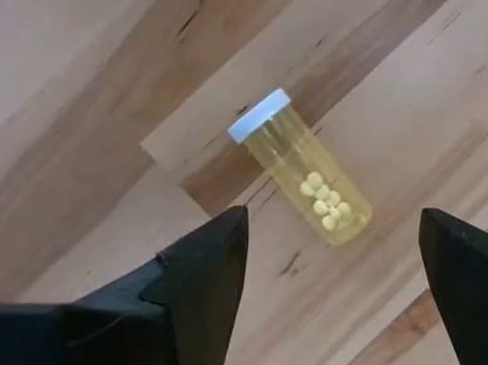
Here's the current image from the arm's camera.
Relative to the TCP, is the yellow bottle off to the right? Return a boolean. False
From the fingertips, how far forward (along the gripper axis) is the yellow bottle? Around 2.3 inches
